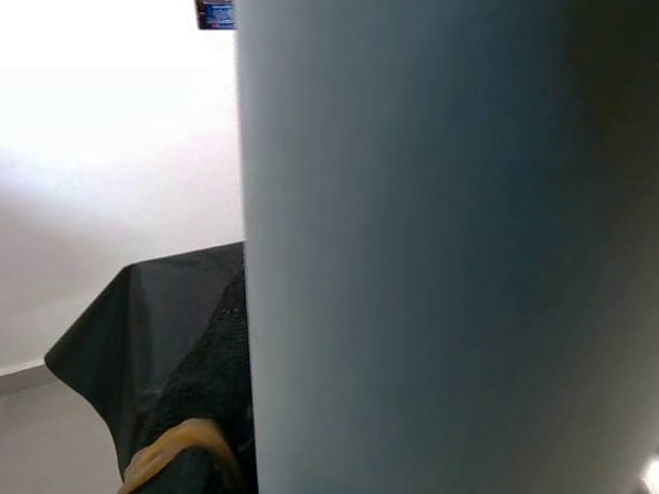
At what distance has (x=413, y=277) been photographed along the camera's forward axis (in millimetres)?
46

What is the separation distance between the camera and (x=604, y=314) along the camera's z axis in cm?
4.8

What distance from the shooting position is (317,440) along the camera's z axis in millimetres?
60

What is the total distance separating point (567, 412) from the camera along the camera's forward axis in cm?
5.5

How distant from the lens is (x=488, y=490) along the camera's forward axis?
61 mm

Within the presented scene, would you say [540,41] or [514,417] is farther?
[514,417]

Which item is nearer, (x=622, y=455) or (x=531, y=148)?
(x=531, y=148)

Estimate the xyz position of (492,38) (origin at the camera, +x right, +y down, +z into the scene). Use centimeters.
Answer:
(1.3, -1.6, 3.5)

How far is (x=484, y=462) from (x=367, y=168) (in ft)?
0.139

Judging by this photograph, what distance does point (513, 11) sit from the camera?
0.110ft

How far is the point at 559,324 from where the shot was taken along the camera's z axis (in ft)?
0.159

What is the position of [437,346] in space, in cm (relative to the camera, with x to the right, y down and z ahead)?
(1.2, 1.1, 5.0)

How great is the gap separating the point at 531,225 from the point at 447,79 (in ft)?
0.055

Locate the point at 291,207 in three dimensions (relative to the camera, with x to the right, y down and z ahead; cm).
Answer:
(-0.4, -0.4, 4.8)

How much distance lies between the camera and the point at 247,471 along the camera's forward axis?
66 millimetres

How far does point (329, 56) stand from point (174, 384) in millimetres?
51

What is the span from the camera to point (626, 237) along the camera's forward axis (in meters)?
0.044
